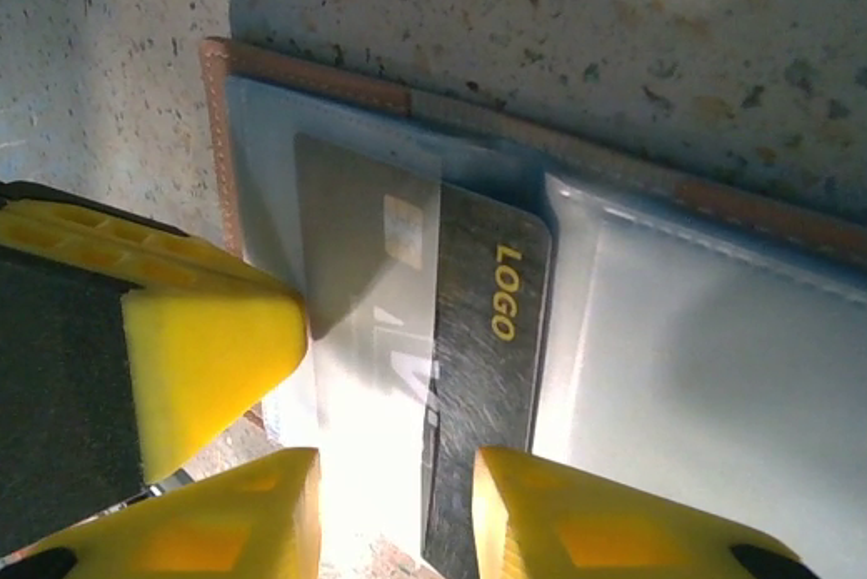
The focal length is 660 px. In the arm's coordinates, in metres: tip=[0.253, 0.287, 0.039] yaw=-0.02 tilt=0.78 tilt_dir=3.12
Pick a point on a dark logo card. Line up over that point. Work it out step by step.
Dark logo card: pixel (494, 314)
Where the gripper would land: (497, 399)
Error right in the picture ≈ -0.001 m
Error up in the picture ≈ 0.016 m
Picture right, in the arm's axes = (cos(yaw), sin(yaw)) = (cos(-0.02), sin(-0.02)) = (1.000, -0.020)
Picture up, in the arm's axes = (-sin(yaw), cos(yaw)) = (0.020, 1.000)
Move = error right × picture right + error up × picture up = -0.001 × (1.000, -0.020) + 0.016 × (0.020, 1.000) = (-0.001, 0.016) m
New position = tip + move = (0.253, 0.287) + (-0.001, 0.016) = (0.252, 0.303) m
Length of the move = √((-0.001)² + 0.016²) = 0.016 m
Lined up already (within 0.02 m)? 0.016 < 0.02, so yes
